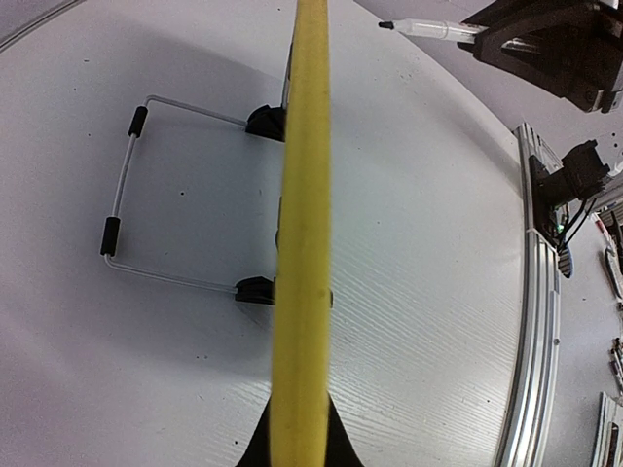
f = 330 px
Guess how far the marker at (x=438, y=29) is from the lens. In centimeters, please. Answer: 12.8 centimeters from the camera.
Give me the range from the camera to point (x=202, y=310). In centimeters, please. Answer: Maybe 22.7 centimeters.
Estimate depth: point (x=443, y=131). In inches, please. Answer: Point (x=443, y=131) sits about 17.7 inches away.
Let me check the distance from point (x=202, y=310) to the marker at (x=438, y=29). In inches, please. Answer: ~9.0 inches
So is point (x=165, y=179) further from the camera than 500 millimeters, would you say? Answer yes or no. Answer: No
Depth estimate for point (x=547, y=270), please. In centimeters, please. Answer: 42.9 centimeters, roughly.
